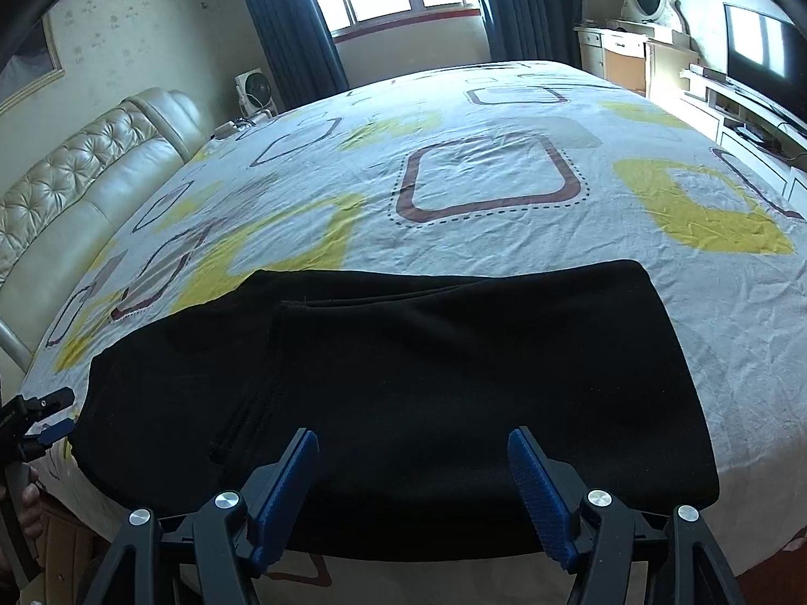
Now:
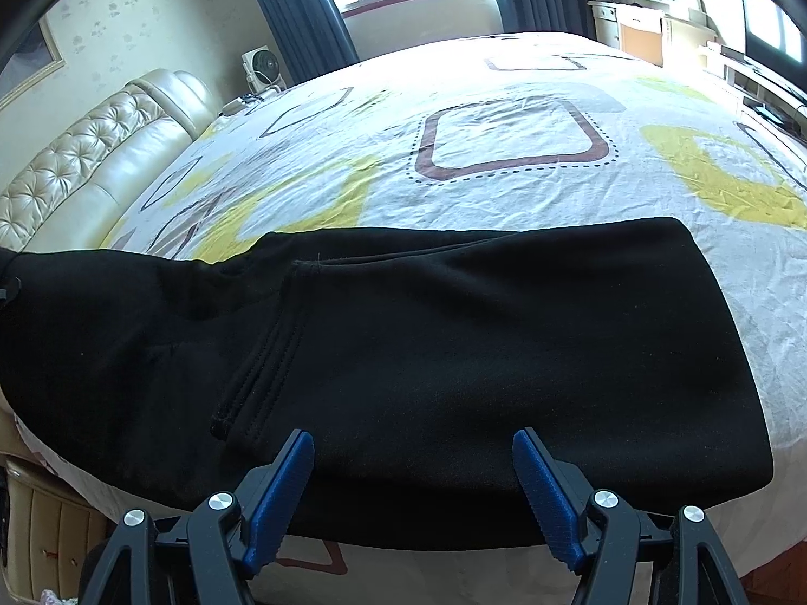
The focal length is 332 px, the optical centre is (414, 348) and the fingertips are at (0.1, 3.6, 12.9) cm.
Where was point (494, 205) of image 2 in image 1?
[467, 248]
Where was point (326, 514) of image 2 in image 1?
[315, 528]
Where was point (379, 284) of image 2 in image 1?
[361, 324]
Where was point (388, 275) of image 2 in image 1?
[369, 317]
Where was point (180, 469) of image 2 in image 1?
[178, 489]
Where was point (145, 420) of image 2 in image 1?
[142, 443]
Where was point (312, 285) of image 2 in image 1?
[299, 324]
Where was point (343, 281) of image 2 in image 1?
[327, 321]
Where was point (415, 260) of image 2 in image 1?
[394, 304]
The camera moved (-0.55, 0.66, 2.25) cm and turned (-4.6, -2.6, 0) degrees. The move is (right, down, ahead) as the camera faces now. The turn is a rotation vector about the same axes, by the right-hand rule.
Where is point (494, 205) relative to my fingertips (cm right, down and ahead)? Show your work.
Match in image 1: (467, 248)
Lens distortion: too large to triangulate
Depth: about 24.0 cm
Right of the camera: about 6.3 cm
Down from the camera: about -11.3 cm
Offset = (right, down, depth) - fingertips = (6.3, -11.3, 24.0) - (0.1, 3.6, 12.9) = (6.2, -14.9, 11.1) cm
Between the fingers? no
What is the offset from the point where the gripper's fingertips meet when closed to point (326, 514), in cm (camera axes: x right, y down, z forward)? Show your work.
Match in image 1: (315, 528)
Lens distortion: too large to triangulate
Depth: about 14.4 cm
Right of the camera: about -4.3 cm
Down from the camera: about 8.2 cm
Offset = (right, down, depth) - fingertips = (-4.3, 8.2, 14.4) - (0.1, 3.6, 12.9) = (-4.4, 4.6, 1.5) cm
Between the fingers? no
